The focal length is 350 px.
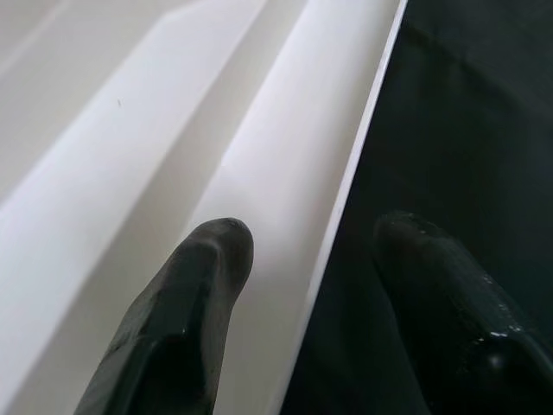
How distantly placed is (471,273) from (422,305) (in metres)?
0.012

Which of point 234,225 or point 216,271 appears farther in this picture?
point 234,225

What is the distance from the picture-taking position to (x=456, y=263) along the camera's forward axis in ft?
0.218

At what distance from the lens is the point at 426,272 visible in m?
0.070

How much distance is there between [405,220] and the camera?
3.53 inches

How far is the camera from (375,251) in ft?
0.324

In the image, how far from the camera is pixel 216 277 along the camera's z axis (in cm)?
6.9

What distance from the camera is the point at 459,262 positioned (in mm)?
67

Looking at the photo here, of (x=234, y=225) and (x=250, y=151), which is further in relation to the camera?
(x=250, y=151)

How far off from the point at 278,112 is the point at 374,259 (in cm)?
10.6

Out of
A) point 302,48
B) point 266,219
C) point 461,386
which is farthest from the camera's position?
point 302,48

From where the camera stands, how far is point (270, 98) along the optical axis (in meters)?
0.183

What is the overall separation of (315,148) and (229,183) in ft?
0.153

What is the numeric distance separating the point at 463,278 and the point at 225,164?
12.0cm

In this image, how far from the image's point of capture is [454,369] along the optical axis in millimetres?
61

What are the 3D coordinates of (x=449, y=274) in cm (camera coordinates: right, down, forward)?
(3.1, 1.2, 6.5)

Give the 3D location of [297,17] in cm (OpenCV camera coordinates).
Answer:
(1.0, -11.1, 20.5)

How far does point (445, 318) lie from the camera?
2.47 inches

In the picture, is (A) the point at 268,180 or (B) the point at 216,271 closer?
(B) the point at 216,271

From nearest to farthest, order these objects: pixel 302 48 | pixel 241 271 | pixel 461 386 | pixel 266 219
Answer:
pixel 461 386
pixel 241 271
pixel 266 219
pixel 302 48

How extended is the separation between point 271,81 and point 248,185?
2.51 inches

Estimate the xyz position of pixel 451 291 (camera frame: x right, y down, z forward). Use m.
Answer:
(0.030, 0.015, 0.063)
